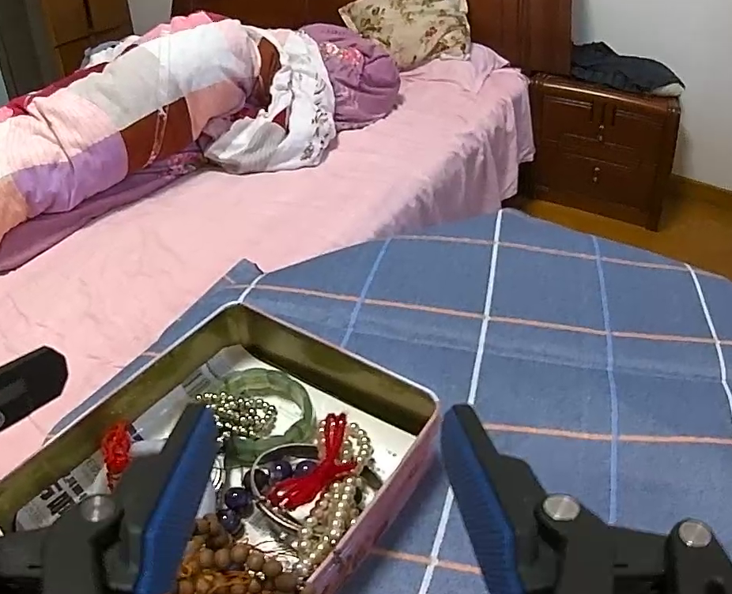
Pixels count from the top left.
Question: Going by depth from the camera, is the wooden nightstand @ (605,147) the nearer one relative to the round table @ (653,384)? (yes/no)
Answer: no

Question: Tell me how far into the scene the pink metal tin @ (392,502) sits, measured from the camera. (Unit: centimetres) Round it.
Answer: 21 centimetres

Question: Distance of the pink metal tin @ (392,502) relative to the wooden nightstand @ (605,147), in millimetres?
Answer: 1615 millimetres

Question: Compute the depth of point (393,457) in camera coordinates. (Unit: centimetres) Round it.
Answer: 26 centimetres

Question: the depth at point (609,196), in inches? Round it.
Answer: 61 inches

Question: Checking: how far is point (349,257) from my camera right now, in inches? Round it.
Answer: 16 inches

